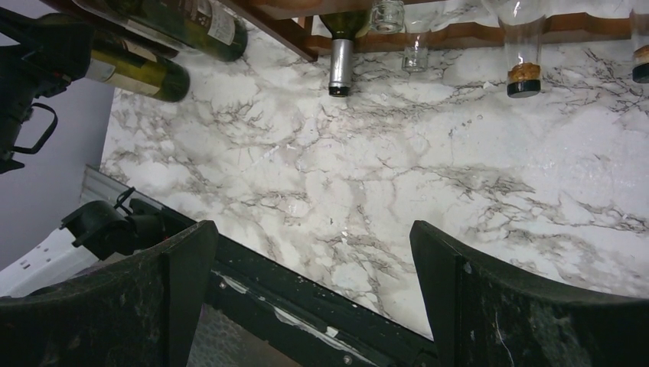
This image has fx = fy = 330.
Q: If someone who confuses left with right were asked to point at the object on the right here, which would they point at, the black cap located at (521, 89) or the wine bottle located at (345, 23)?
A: the wine bottle
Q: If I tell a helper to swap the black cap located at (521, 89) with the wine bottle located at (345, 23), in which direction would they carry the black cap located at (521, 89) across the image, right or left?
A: left
